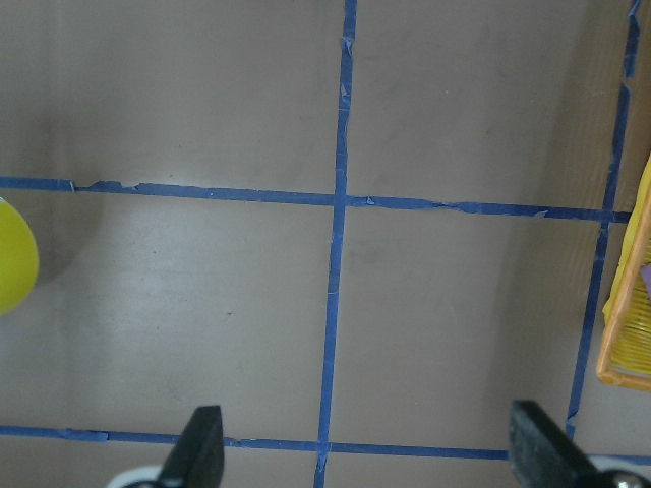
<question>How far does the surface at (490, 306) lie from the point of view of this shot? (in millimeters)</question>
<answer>429 millimeters</answer>
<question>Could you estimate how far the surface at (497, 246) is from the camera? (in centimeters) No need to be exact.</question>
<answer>42 centimeters</answer>
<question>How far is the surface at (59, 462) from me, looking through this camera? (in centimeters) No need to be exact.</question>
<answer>45 centimeters</answer>
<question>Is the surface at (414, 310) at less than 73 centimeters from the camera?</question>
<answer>yep</answer>
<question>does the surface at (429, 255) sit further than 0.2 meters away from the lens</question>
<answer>yep</answer>
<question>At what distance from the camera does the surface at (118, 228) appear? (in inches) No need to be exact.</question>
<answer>16 inches</answer>
